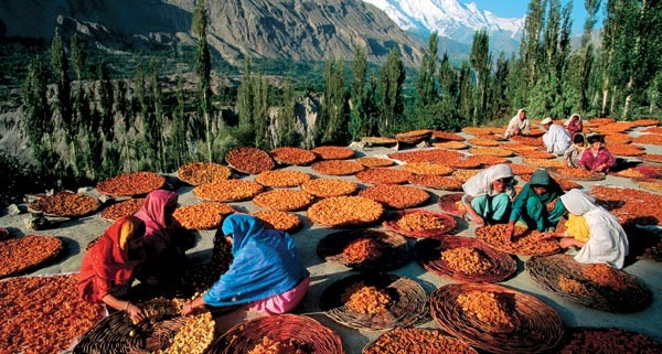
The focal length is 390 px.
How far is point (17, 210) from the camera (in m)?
5.010
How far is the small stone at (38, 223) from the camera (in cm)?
455.5
